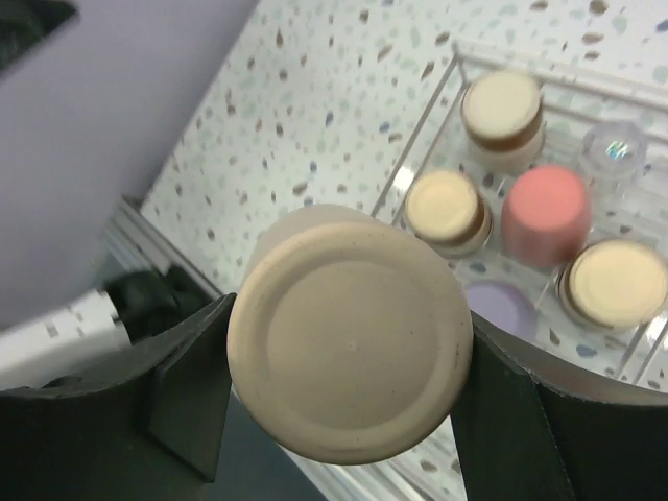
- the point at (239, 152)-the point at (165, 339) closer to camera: the point at (165, 339)
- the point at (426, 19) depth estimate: 55 cm
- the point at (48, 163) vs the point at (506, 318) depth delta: 32 cm
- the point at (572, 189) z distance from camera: 30 cm
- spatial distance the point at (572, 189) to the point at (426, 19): 37 cm
